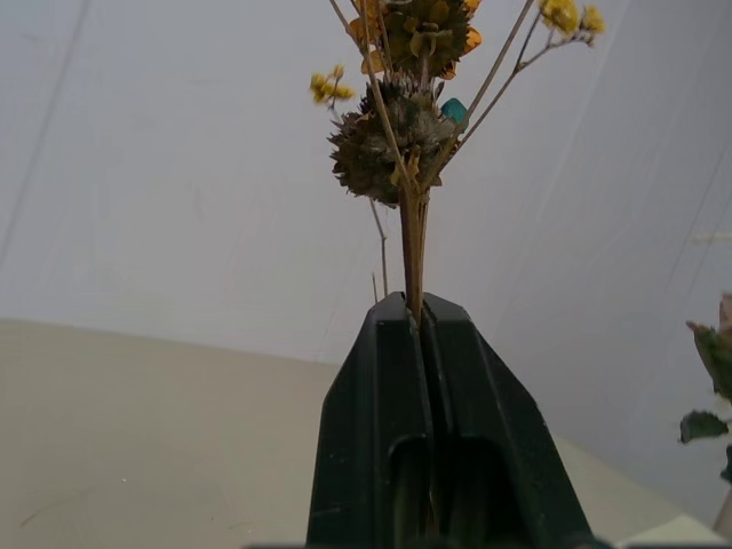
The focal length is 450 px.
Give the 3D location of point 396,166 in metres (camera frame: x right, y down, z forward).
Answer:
(0.006, -0.023, 0.094)

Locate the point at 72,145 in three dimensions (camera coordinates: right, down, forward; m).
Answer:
(-0.276, -0.123, 0.419)

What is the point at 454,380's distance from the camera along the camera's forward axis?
6.7cm

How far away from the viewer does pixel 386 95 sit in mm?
97

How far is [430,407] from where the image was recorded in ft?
0.221

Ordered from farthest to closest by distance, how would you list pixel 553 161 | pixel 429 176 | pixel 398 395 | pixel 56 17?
pixel 553 161
pixel 56 17
pixel 429 176
pixel 398 395

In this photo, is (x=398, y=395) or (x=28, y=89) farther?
(x=28, y=89)

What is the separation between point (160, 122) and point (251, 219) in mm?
144

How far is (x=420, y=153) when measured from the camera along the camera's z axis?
9.4 centimetres

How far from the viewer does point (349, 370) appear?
0.240 feet

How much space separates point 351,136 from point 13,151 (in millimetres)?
436

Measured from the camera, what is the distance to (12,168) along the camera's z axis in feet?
1.299

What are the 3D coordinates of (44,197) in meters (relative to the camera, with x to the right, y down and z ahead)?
(-0.301, -0.074, 0.415)

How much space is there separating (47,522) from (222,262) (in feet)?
1.098

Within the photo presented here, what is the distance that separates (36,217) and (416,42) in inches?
17.59

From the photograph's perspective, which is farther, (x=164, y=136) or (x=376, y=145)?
(x=164, y=136)

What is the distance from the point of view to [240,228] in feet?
1.790

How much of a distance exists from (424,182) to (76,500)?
29.7 centimetres

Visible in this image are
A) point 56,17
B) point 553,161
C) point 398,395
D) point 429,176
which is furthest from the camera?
point 553,161

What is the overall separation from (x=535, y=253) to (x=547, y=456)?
0.881 m

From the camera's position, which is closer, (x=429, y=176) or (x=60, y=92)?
(x=429, y=176)

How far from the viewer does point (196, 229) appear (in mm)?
514

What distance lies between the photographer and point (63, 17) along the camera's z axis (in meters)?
0.390
